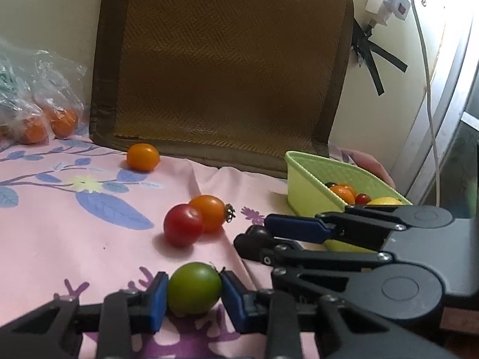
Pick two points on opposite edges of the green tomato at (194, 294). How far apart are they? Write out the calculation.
Real size ~ 2.8 cm
Edge pixels: (194, 261), (194, 315)
Size in pixels = 315 - 261 = 54 px
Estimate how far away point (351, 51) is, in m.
0.378
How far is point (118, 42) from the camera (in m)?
0.310
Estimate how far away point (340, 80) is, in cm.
39.3
